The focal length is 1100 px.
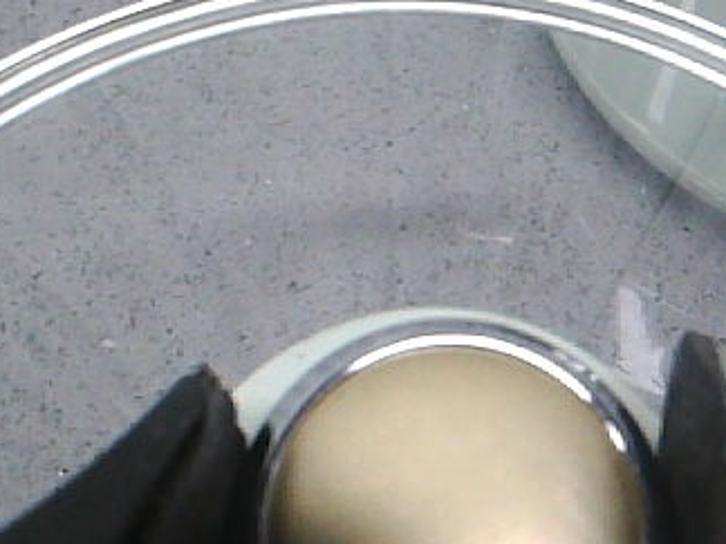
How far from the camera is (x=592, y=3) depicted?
184mm

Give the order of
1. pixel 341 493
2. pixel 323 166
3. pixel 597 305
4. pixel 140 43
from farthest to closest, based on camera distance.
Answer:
pixel 323 166
pixel 597 305
pixel 140 43
pixel 341 493

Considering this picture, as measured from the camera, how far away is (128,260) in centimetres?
35.7

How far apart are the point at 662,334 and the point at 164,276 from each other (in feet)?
0.519

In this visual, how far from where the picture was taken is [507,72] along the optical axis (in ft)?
1.280

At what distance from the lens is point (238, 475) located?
0.381 ft

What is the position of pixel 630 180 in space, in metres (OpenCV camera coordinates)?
(0.092, -0.031, 0.369)

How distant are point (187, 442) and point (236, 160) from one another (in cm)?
27.6

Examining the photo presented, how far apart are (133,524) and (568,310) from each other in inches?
10.68

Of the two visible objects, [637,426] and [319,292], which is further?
[319,292]

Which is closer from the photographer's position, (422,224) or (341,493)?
(341,493)

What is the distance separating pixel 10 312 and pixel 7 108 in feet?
0.601

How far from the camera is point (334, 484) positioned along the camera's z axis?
111 mm

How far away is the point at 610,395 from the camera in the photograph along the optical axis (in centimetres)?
11.5

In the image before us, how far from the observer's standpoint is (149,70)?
391 mm

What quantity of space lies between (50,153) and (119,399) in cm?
9.2

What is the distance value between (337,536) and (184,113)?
0.291 metres

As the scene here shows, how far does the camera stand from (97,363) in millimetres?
341

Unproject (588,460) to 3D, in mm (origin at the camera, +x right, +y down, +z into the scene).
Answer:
(23, 19, 110)

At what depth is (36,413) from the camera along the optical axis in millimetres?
334

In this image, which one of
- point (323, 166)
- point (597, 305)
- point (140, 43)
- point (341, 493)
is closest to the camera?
point (341, 493)

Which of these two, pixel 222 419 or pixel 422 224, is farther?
pixel 422 224

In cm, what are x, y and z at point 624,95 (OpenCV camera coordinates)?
(8.2, -5.6, 33.8)
